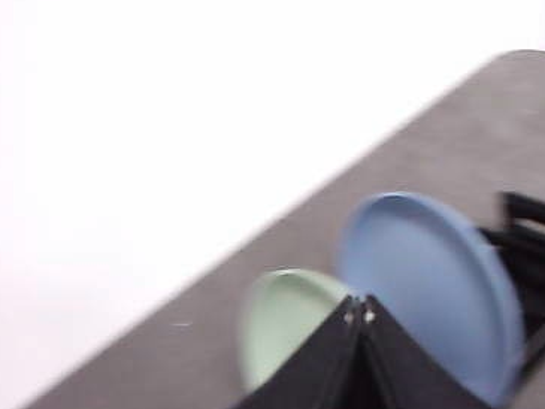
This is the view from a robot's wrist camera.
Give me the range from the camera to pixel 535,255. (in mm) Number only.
624
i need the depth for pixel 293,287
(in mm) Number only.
541
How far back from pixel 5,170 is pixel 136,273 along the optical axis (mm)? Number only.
117
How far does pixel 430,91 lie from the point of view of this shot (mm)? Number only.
1055
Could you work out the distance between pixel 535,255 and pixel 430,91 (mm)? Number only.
489
